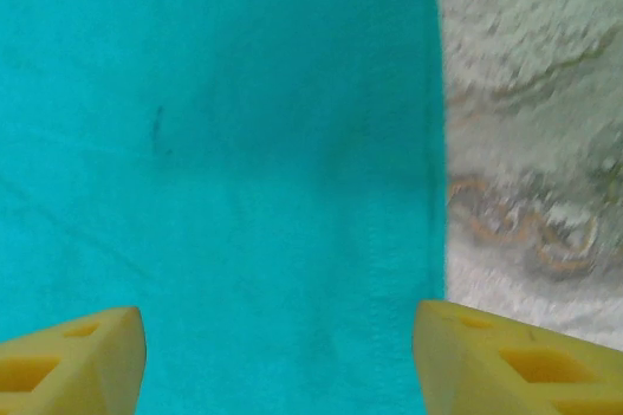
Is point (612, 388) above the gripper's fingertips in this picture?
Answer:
no
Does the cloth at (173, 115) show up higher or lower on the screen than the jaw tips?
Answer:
higher
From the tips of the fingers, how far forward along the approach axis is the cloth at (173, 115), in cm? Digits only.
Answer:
7.6
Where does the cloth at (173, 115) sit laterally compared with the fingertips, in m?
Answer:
0.034 to the left
